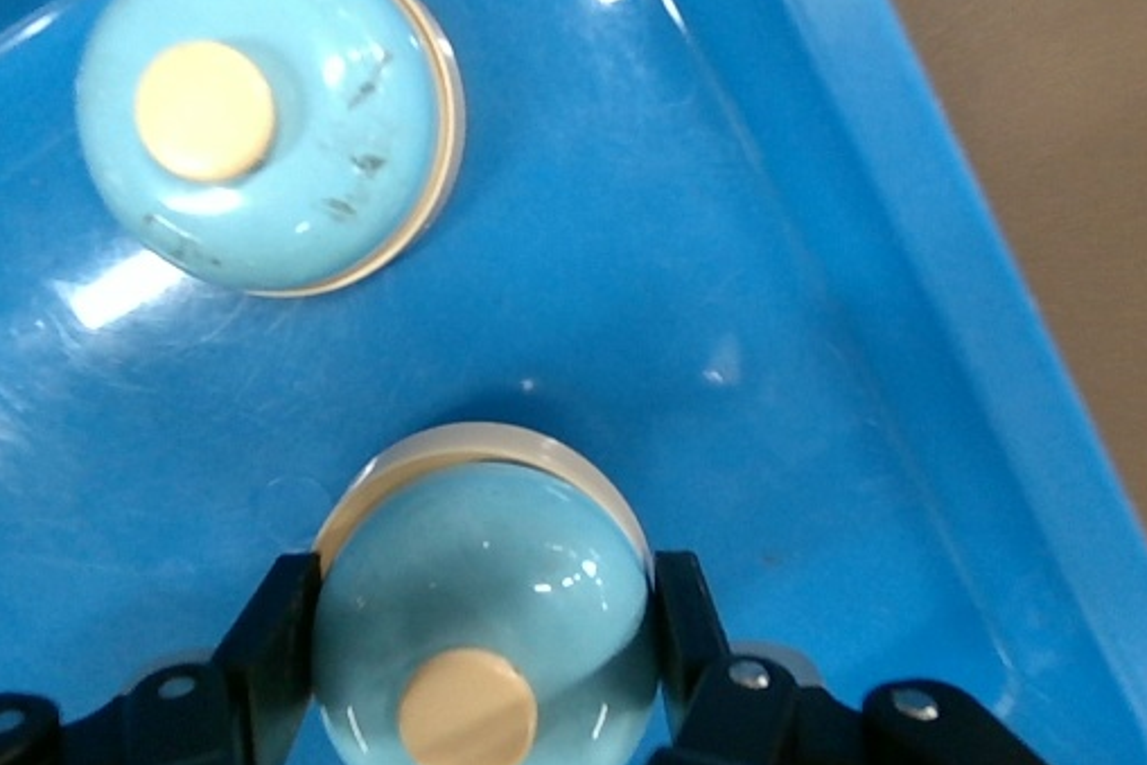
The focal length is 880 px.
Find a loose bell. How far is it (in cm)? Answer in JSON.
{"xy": [267, 109], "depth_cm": 12.3}
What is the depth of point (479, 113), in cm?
16.5
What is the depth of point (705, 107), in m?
0.163
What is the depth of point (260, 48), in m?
0.127
